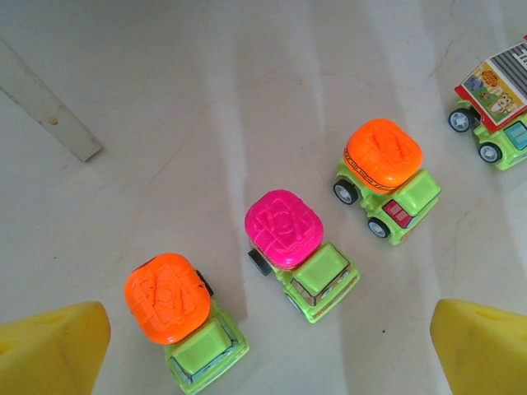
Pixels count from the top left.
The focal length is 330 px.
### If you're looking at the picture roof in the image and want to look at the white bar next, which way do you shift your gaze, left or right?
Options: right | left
left

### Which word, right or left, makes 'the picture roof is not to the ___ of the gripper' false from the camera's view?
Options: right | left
right

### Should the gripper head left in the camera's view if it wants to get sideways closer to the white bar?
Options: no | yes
yes

